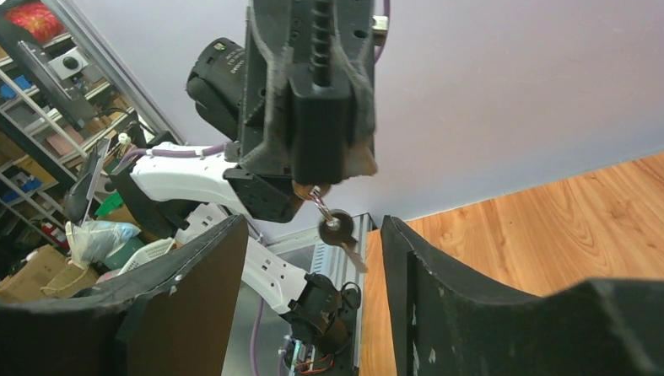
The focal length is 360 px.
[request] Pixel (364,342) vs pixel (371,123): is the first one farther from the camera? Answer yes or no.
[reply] yes
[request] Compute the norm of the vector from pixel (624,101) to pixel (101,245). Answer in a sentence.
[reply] The distance is about 316.4 centimetres.
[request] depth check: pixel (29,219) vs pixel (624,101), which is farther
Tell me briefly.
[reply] Pixel (29,219).
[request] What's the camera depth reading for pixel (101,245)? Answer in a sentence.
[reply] I'd say 274.0 centimetres.
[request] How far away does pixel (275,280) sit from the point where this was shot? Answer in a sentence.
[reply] I'd say 52.3 centimetres.
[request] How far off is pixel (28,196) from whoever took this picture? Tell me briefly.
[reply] About 349.9 centimetres from the camera.
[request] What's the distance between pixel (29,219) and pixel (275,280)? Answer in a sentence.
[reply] That's roughly 416.8 centimetres.
